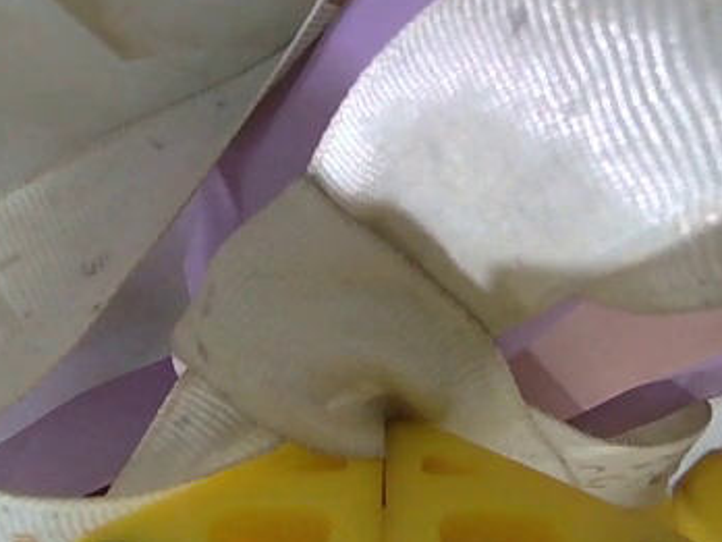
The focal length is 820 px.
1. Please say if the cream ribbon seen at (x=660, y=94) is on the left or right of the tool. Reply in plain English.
Relative to my fingers, the cream ribbon seen at (x=660, y=94) is on my right.
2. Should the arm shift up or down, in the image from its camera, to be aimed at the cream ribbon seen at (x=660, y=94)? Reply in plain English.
To be aimed dead at the cream ribbon seen at (x=660, y=94), I should move in my camera view up.
